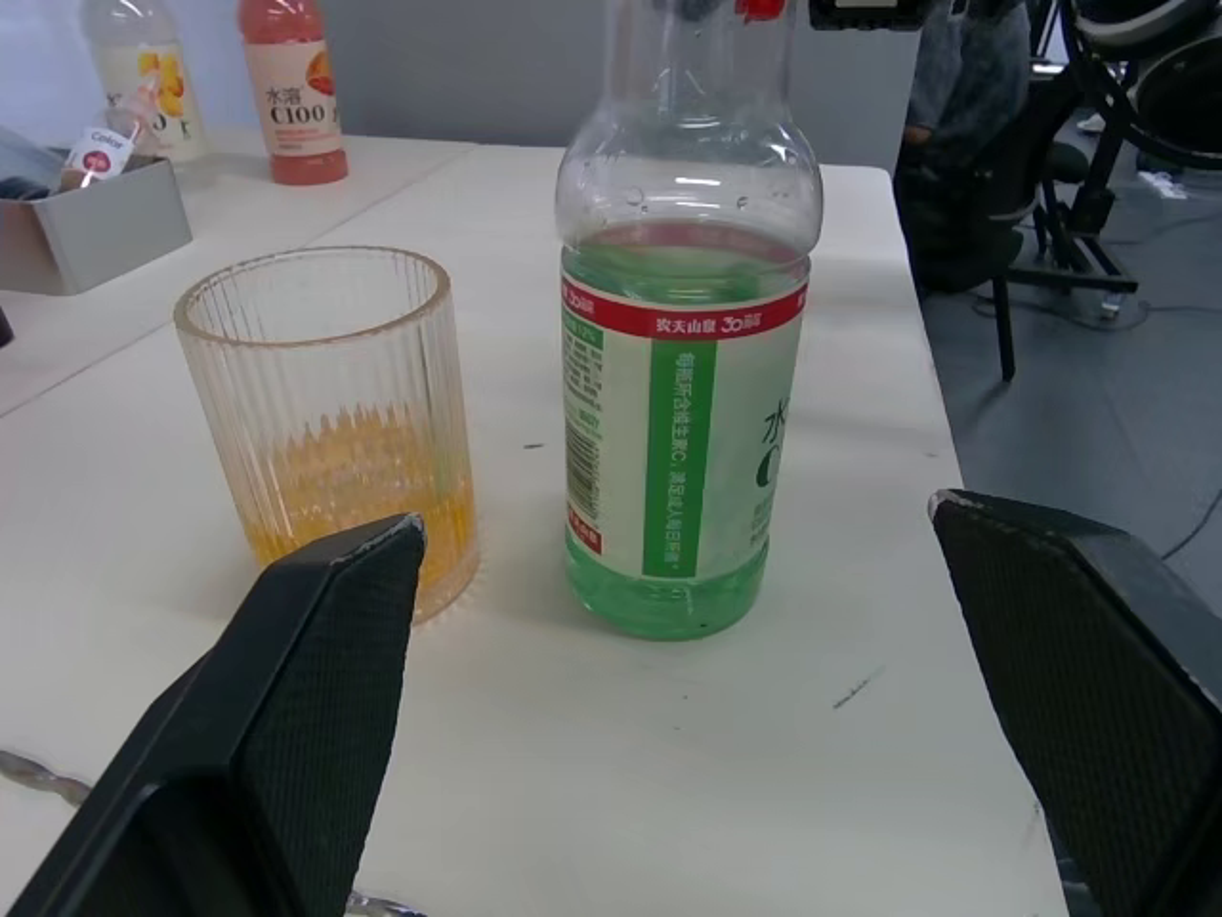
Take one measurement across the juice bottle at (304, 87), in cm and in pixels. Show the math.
Actual size ≈ 6.0 cm
Endpoints: (255, 97), (332, 82)
Size in pixels = sqrt((332 - 255)^2 + (97 - 82)^2) = 78 px
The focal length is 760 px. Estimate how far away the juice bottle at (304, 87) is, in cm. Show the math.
Distance from the camera = focal length * actual size / size in pixels = 760 * 6.0 / 78 = 58.5 cm
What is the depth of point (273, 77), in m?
0.57
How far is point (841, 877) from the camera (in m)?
0.16
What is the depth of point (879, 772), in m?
0.18
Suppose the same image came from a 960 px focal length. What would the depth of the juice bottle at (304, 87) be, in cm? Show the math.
Distance from the camera = focal length * actual size / size in pixels = 960 * 6.0 / 78 = 73.8 cm
